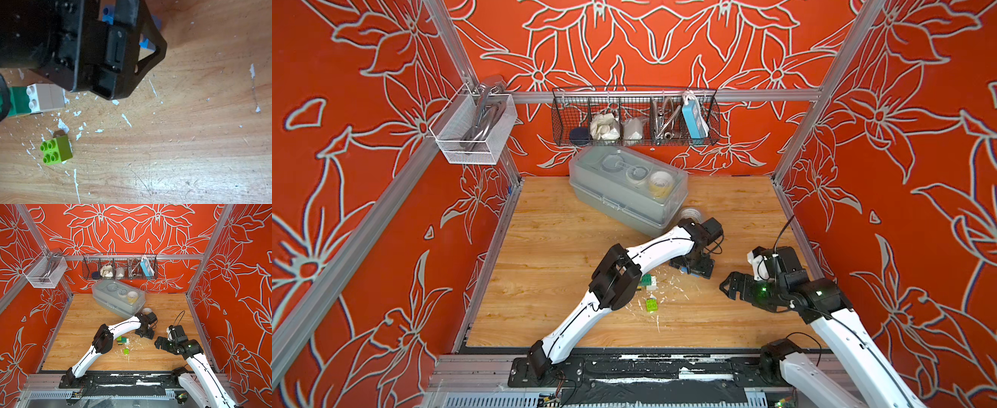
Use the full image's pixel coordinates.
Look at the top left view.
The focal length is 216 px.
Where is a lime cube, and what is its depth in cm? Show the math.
Location: (57, 149)
Edges: (43, 153), (70, 147)
Size in the image = √((70 − 43)² + (153 − 147)²) = 28 px
True size ≈ 3.8 cm
Depth = focal length × true size / size in the image = 216 × 3.8 / 28 = 29.3 cm
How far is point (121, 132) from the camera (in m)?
0.268
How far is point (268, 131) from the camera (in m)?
0.200
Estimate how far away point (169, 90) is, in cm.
23.7
